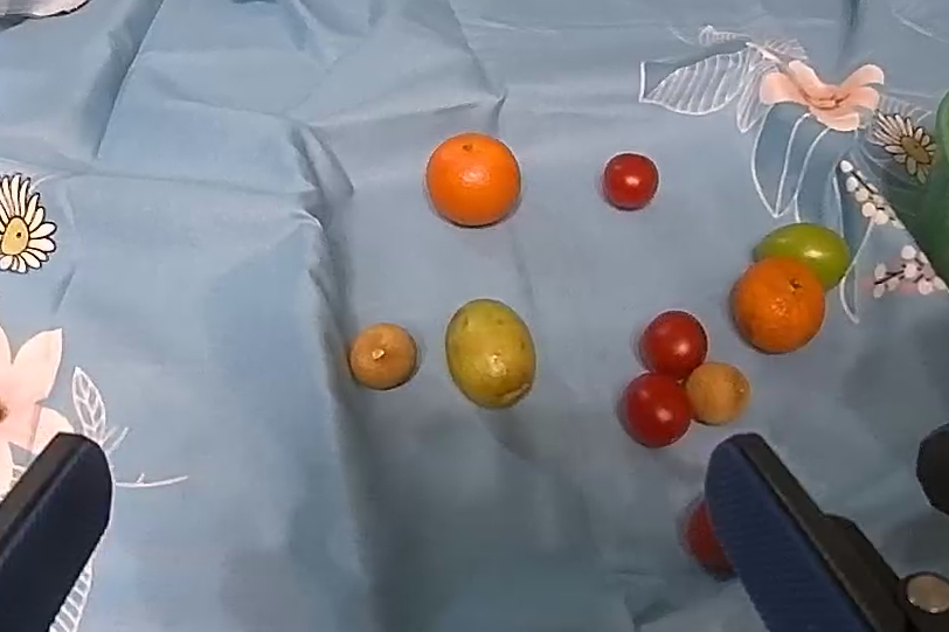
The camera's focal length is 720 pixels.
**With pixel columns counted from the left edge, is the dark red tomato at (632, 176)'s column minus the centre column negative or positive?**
positive

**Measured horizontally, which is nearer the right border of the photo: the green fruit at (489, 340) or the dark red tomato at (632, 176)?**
the dark red tomato

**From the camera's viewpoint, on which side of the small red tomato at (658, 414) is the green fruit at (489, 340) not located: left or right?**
right

